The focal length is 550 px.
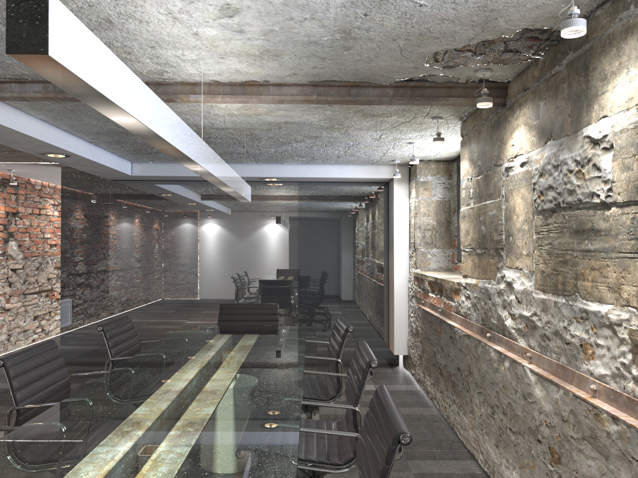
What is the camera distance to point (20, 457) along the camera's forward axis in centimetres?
153

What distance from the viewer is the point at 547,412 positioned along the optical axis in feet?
7.81

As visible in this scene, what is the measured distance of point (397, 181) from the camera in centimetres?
569

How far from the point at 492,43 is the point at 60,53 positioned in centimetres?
190

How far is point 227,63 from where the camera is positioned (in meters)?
2.57

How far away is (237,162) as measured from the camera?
563 centimetres

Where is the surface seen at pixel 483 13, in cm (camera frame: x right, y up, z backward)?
(60, 82, -200)

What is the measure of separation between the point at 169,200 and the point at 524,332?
441 centimetres

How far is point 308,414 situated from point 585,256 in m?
1.87

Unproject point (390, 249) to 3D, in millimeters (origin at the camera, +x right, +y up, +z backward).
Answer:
(768, -110, -5894)

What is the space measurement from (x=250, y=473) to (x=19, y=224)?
465cm

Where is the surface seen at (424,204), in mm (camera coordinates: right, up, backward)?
(1023, 335, -5354)

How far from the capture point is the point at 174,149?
187cm

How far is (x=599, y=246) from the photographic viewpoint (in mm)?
1922

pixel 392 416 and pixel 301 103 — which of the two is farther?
pixel 301 103

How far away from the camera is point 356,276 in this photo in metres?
6.05

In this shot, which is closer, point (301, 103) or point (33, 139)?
point (301, 103)

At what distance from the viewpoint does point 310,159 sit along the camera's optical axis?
541cm

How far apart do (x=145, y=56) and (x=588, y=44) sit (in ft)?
6.00

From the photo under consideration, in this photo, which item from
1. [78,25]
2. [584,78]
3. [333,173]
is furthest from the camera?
[333,173]

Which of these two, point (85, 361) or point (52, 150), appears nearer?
point (52, 150)

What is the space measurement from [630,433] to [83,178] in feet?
18.8

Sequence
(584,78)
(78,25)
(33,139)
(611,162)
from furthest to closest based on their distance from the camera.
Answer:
1. (33,139)
2. (584,78)
3. (611,162)
4. (78,25)
